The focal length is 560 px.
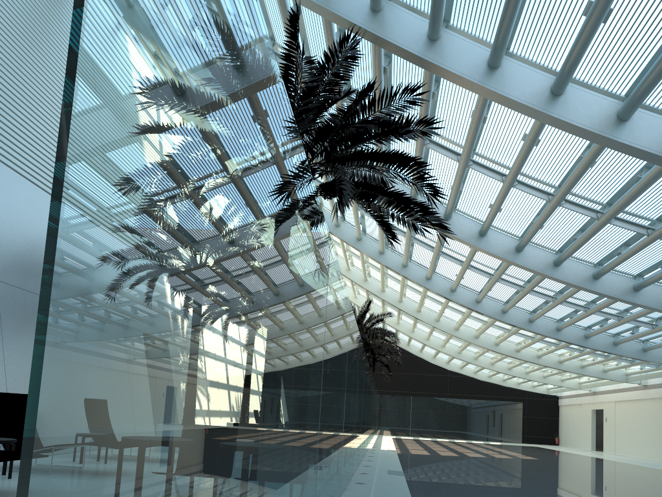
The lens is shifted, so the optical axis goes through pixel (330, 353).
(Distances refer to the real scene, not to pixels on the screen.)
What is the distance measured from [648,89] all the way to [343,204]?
4.01 m

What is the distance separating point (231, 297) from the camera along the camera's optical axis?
1970 mm

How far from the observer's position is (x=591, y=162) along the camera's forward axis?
352 inches

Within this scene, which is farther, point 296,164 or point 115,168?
point 296,164

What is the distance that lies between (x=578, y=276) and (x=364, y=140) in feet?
27.0

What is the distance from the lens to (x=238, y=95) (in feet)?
6.37

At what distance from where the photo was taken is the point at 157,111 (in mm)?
1302

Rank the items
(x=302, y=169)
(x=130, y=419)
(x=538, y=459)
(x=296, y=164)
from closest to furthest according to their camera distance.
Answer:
(x=130, y=419) < (x=296, y=164) < (x=302, y=169) < (x=538, y=459)

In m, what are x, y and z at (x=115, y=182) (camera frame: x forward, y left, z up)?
(1.12, 0.43, 0.34)

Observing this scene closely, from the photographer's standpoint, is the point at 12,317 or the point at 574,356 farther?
the point at 574,356

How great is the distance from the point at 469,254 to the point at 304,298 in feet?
42.0

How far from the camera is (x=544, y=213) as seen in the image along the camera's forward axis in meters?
11.3

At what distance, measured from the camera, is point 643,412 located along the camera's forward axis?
2497cm

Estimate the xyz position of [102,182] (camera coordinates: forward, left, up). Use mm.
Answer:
(1073, 435, 324)

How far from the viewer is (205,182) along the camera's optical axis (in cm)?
165

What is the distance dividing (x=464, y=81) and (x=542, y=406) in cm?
3242

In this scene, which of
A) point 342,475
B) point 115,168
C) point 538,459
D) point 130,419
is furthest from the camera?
point 538,459

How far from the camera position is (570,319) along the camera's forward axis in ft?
58.8

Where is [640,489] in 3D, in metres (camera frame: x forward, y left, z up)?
(11.54, -6.35, -2.78)

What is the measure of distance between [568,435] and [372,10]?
32.0m

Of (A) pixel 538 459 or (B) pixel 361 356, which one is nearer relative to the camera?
(B) pixel 361 356

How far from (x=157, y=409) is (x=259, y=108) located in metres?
1.41

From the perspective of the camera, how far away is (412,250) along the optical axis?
756 inches
